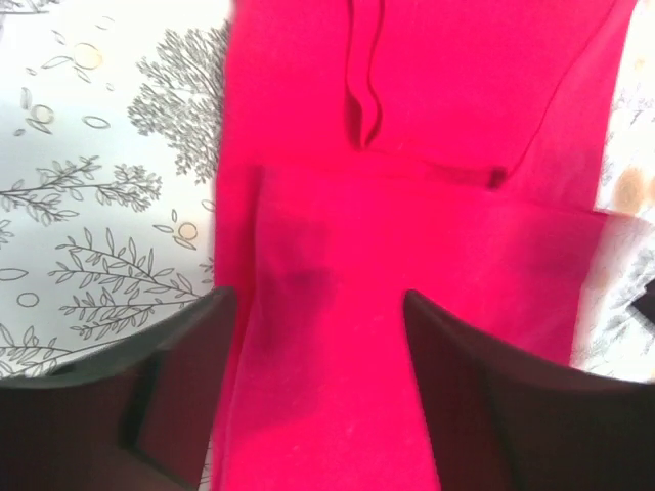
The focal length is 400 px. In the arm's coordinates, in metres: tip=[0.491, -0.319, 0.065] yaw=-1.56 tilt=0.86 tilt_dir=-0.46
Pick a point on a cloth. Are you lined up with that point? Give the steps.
Cloth: at (412, 145)
Going straight down, the gripper lands at: (285, 282)
Gap right in the image ~ 0.065 m
Gap up in the image ~ 0.061 m
Image right, in the arm's axes = (cos(yaw), sin(yaw)) = (cos(-1.56), sin(-1.56)) = (0.011, -1.000)
Image up, in the arm's axes = (-sin(yaw), cos(yaw)) = (1.000, 0.011)
Move = gap right * image right + gap up * image up = 0.065 * (0.011, -1.000) + 0.061 * (1.000, 0.011) = (0.062, -0.064) m
New position = tip + move = (0.491, -0.319) + (0.062, -0.064) = (0.553, -0.383) m
Length of the move = sqrt(0.062**2 + (-0.064)**2) = 0.089 m
Lined up (within 0.02 m)? 0.089 >= 0.02, so no
